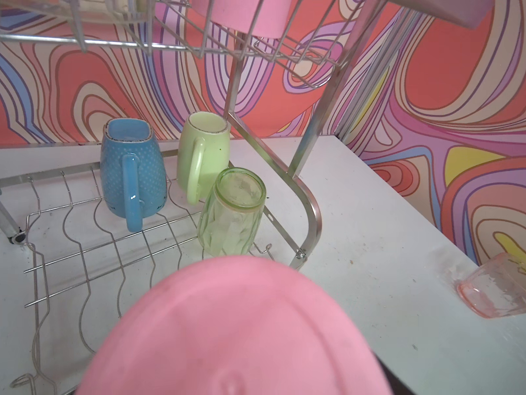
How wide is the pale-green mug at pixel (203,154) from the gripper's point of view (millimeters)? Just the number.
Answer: 74
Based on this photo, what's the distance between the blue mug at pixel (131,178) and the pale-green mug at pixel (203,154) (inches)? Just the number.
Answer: 3.7
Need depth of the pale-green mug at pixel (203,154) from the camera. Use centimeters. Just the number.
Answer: 29.4
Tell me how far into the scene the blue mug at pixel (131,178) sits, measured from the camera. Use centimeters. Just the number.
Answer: 24.3
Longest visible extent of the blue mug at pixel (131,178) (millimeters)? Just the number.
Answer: 126
